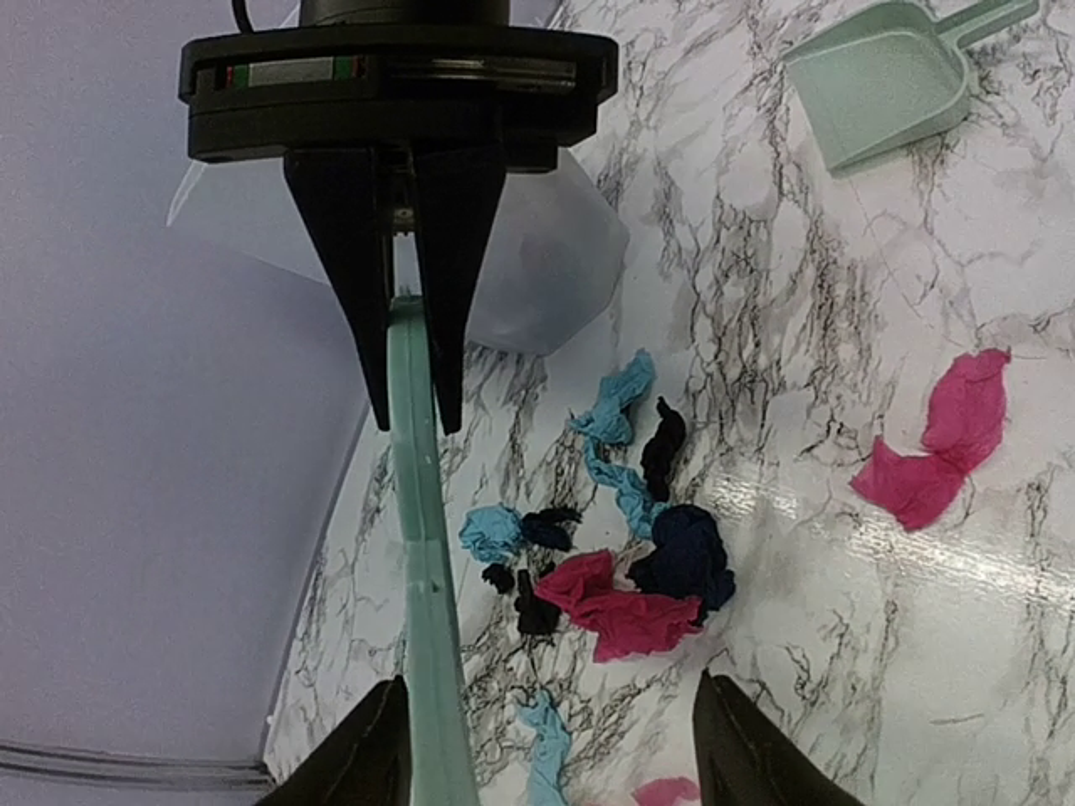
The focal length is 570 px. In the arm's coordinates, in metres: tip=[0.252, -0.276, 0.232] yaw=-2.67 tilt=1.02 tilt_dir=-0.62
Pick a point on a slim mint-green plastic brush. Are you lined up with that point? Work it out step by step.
Slim mint-green plastic brush: at (420, 554)
Spot straight below the gripper: (816, 656)
Gap right in the picture ≈ -0.030 m
Gap up in the picture ≈ 0.031 m
Picture right, in the arm's axes = (cos(yaw), sin(yaw)) = (cos(-2.67), sin(-2.67)) = (-0.891, -0.454)
Picture up, in the arm's axes = (-sin(yaw), cos(yaw)) = (0.454, -0.891)
Move = gap right × picture right + gap up × picture up = -0.030 × (-0.891, -0.454) + 0.031 × (0.454, -0.891) = (0.041, -0.014) m
Goal = tip + move = (0.252, -0.276) + (0.041, -0.014) = (0.293, -0.290) m
Length of the move = √(0.041² + (-0.014)²) = 0.043 m
Lined up (within 0.02 m)? 0.043 ≥ 0.02, so no
